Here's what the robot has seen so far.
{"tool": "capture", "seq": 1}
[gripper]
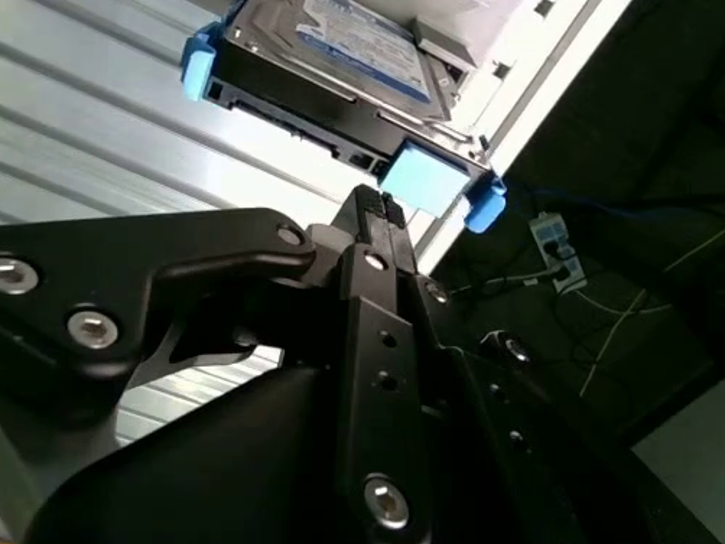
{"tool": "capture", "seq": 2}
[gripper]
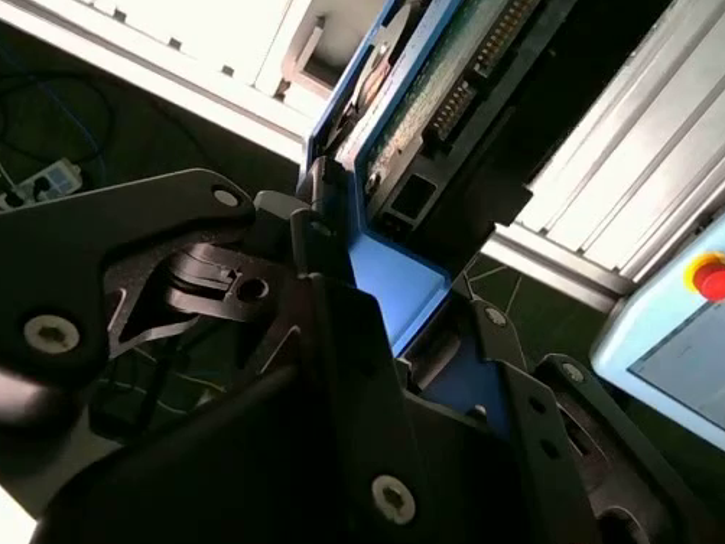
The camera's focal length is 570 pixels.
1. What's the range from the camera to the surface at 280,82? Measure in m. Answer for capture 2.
Around 0.407 m
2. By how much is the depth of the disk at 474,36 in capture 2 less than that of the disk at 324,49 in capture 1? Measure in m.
0.086 m
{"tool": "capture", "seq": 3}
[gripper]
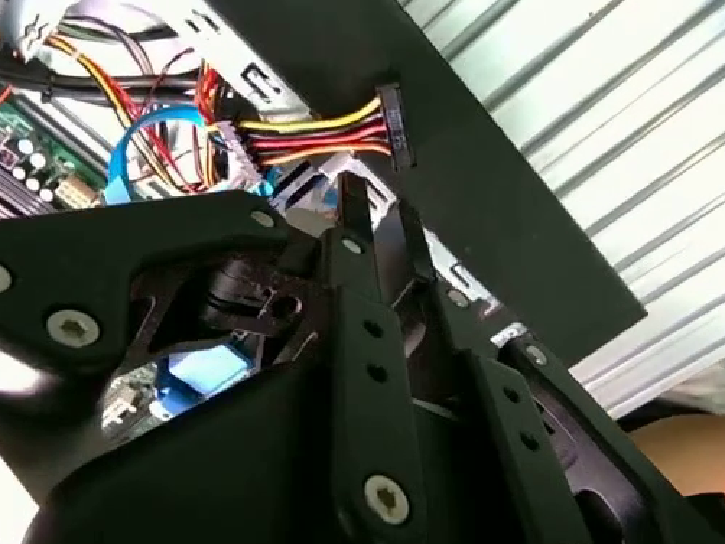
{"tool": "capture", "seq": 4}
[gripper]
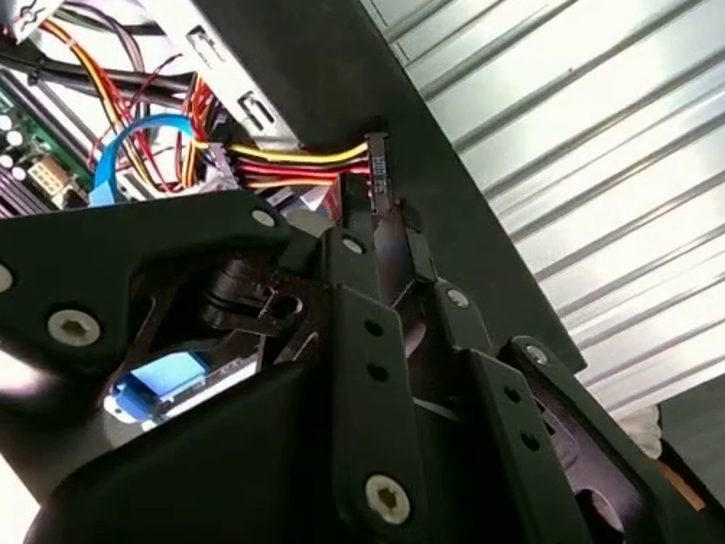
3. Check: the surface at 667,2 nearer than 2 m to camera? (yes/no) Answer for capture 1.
Yes
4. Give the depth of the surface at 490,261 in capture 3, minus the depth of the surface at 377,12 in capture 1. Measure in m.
-0.115 m
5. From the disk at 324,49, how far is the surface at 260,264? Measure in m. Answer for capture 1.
Around 0.132 m
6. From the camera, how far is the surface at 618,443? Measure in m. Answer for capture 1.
Around 0.106 m
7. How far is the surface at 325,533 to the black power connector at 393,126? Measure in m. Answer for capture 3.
Around 0.110 m
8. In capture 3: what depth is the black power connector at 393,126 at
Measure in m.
Around 0.149 m
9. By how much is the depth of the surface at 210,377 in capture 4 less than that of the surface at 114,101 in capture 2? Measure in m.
0.987 m
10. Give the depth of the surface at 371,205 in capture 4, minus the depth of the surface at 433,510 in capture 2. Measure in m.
0.091 m
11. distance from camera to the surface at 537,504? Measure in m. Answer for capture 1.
Around 0.075 m
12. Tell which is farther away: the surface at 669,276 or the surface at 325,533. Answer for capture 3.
The surface at 669,276
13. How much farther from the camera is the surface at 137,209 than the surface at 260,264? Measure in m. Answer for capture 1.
Around 0.284 m
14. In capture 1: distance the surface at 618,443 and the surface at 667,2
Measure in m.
Around 1.241 m
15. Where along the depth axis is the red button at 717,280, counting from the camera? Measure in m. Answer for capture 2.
Around 0.444 m
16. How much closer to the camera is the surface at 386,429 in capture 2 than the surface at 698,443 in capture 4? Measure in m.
1.275 m
